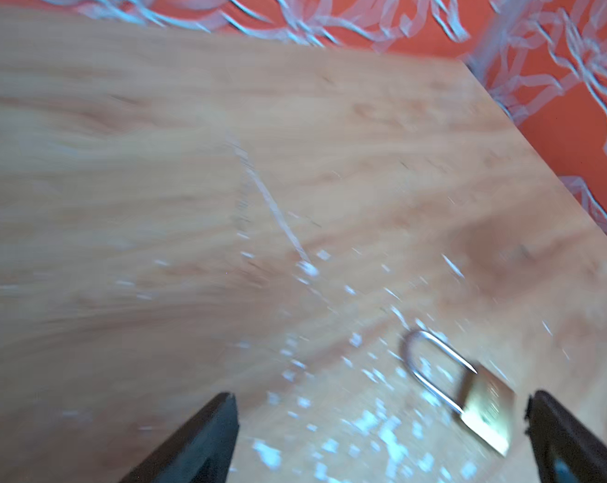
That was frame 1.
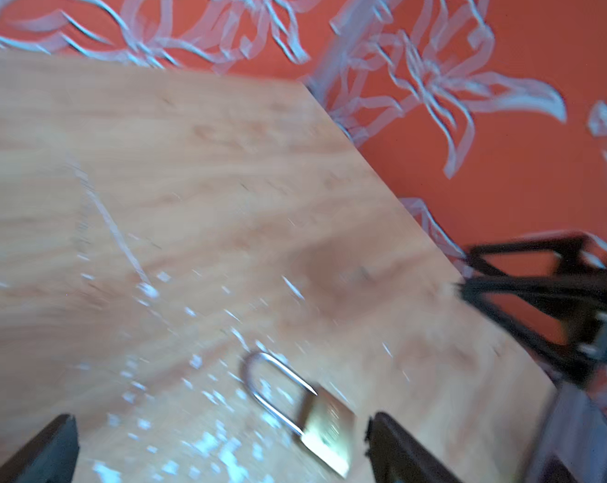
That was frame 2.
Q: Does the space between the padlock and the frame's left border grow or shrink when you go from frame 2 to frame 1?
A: grow
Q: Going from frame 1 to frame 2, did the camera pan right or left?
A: right
